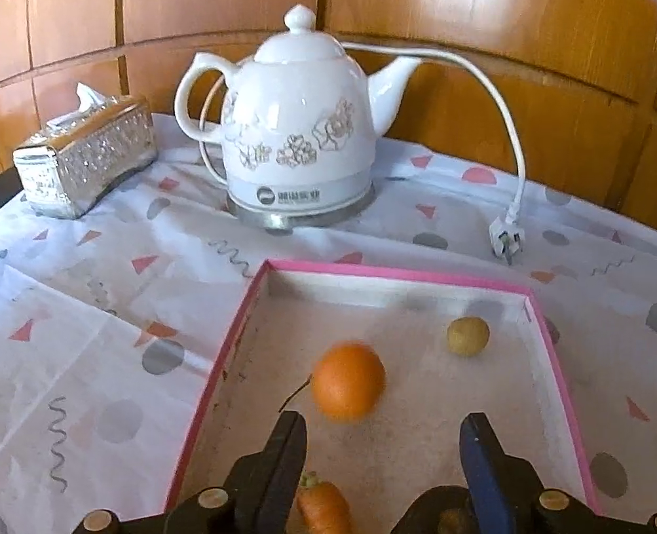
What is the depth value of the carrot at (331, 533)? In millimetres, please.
139 mm
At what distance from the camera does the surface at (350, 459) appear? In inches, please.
7.3 in
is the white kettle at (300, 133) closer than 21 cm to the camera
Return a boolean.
False
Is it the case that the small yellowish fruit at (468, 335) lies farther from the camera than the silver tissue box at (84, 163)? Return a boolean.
False
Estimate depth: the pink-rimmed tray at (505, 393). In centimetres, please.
21.4 cm
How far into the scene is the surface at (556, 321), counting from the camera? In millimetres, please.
263 mm
